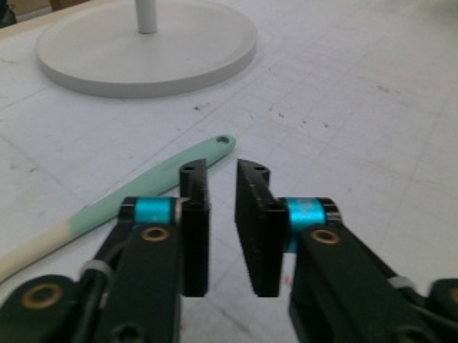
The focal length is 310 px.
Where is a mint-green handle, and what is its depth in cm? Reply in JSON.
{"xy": [159, 179], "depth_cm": 17.0}
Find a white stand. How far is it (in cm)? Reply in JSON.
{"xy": [110, 59], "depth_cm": 25.7}
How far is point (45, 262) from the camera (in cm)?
13.8
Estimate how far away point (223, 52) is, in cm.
26.6
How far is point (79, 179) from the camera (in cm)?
17.4
